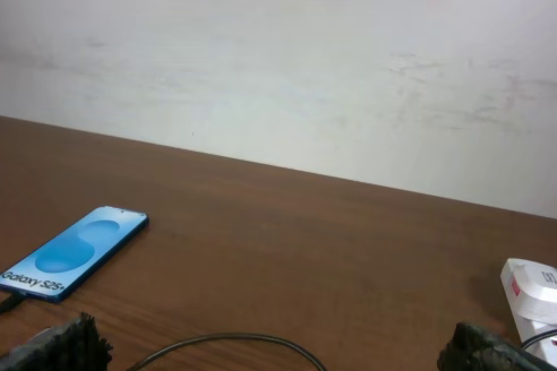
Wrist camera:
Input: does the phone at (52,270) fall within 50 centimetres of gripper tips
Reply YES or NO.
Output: YES.
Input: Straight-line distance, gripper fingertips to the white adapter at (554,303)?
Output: ~32.2 centimetres.
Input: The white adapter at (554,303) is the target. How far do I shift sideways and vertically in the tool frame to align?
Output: Right 23.4 centimetres, down 13.6 centimetres.
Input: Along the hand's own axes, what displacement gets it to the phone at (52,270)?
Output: Left 22.3 centimetres, down 13.9 centimetres, forward 22.5 centimetres.
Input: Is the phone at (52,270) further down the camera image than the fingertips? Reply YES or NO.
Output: NO.
